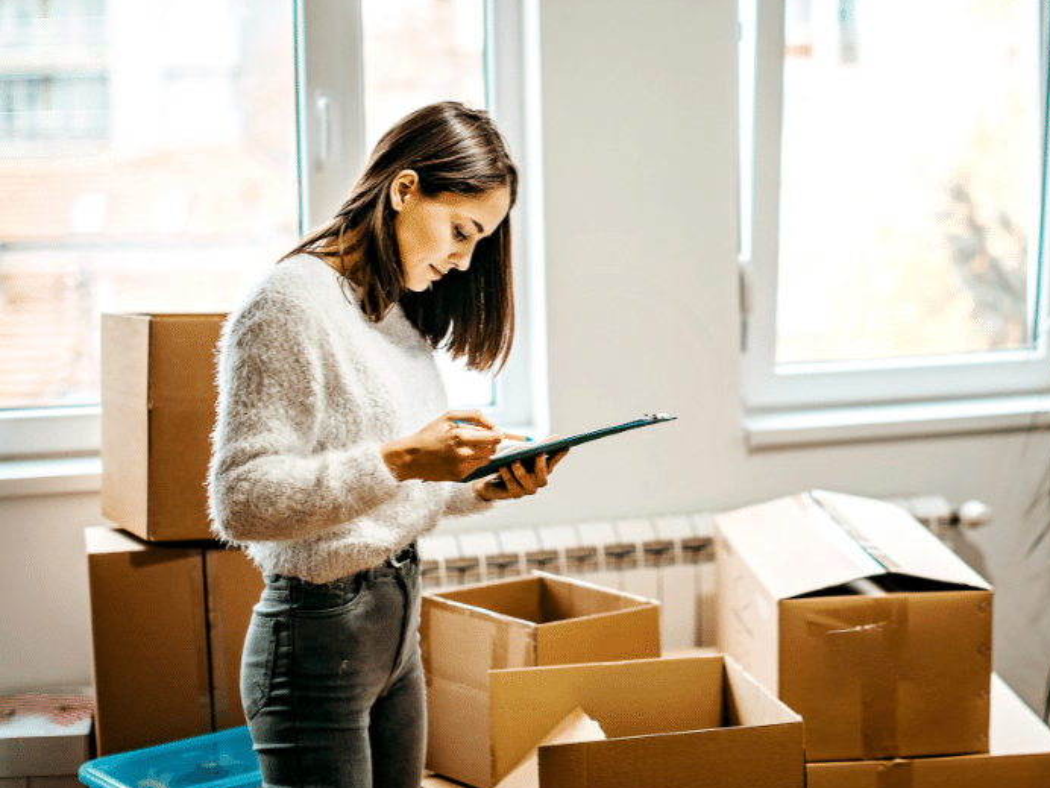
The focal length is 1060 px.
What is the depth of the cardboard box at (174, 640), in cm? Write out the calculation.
Opposite edges: (102, 526), (102, 755)
Physical size ≈ 36.5 cm
Size in pixels = 755 - 526 = 229 px
Depth = focal length * physical size / size in pixels = 1060 * 36.5 / 229 = 169.0 cm
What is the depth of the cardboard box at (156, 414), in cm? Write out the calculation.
Opposite edges: (163, 313), (163, 541)
Physical size ≈ 35.7 cm
Size in pixels = 541 - 313 = 228 px
Depth = focal length * physical size / size in pixels = 1060 * 35.7 / 228 = 166.0 cm
